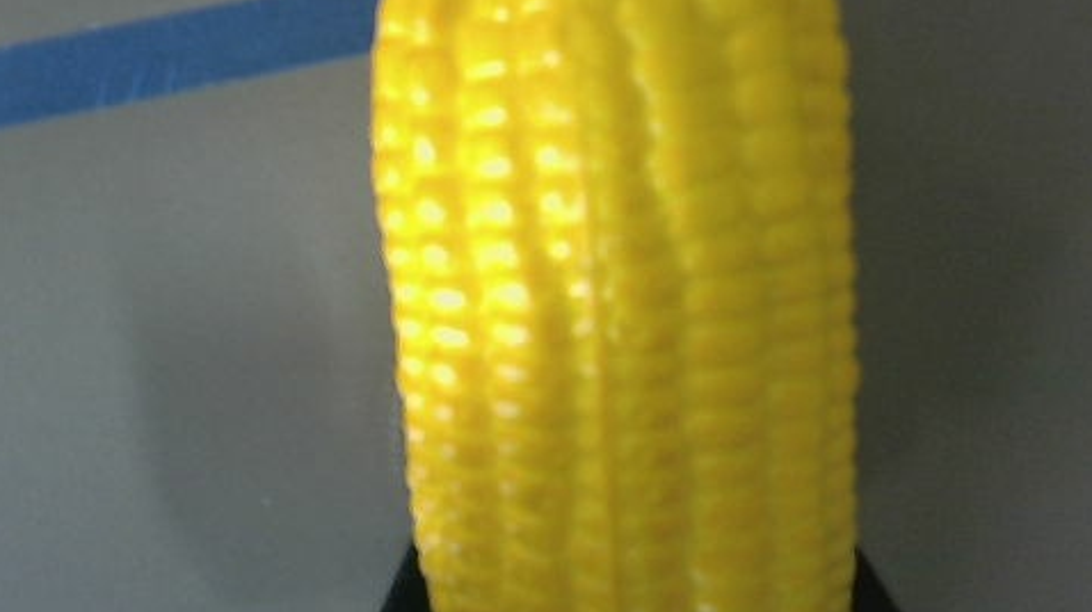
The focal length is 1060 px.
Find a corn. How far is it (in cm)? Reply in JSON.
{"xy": [613, 99], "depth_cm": 9.5}
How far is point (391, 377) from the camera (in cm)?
15.4
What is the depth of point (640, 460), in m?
0.10
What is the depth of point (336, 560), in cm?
15.7
